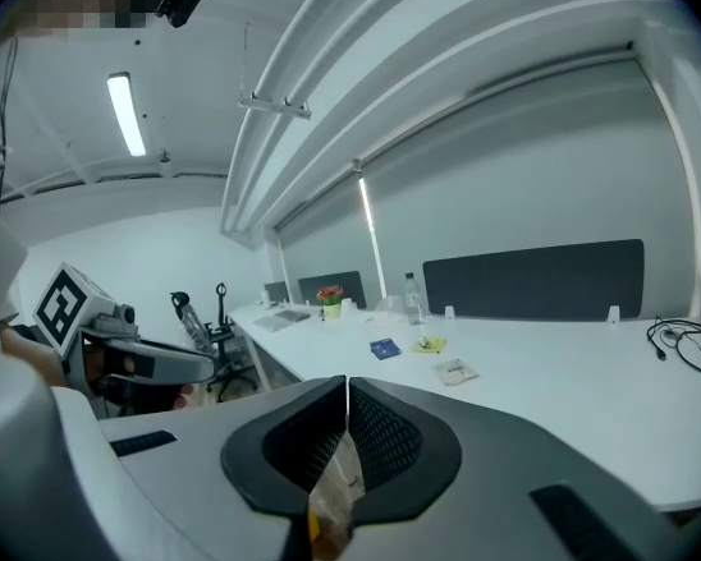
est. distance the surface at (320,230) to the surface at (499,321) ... 64.6 inches.
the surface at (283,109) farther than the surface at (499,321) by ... 10.4 inches.
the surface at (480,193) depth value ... 31.0 inches.
